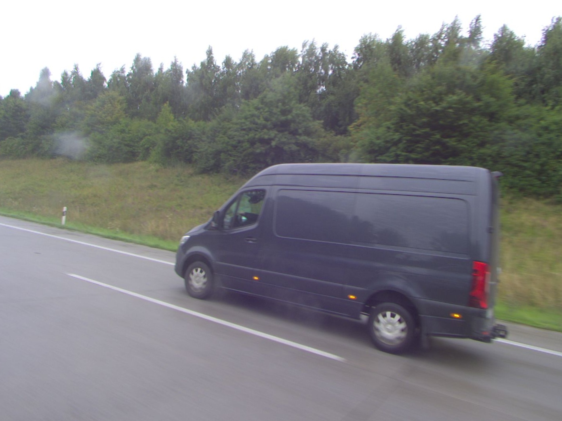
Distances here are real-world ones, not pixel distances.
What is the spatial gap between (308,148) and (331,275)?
2391 centimetres

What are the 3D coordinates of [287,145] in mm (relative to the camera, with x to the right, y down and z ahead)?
(492, -4507, 28314)

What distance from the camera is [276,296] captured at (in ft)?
20.8

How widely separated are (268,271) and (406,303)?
2.27m

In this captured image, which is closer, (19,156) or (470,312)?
(470,312)

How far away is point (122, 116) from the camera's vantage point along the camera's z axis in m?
45.2

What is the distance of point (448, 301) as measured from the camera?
5019 mm

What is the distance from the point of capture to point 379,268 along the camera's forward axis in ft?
18.1

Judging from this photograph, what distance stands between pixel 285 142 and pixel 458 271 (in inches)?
952

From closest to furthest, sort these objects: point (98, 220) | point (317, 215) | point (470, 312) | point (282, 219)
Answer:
point (470, 312), point (317, 215), point (282, 219), point (98, 220)

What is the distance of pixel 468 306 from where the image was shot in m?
4.85

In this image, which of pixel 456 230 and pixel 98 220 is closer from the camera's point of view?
pixel 456 230

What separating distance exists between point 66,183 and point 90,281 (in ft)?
104

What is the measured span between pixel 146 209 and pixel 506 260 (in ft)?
79.0

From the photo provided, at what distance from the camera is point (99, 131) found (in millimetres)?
44129

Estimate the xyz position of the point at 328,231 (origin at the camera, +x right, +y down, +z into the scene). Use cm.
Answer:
(74, 31, 600)

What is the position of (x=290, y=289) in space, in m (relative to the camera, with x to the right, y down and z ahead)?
(0.15, 1.22, 6.19)

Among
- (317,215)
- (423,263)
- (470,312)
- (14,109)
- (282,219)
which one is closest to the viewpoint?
(470,312)

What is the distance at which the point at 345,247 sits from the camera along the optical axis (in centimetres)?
582

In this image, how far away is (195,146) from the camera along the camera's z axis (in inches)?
1344

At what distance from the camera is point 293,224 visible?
260 inches

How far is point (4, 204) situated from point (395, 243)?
34.8 meters

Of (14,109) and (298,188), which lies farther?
(14,109)
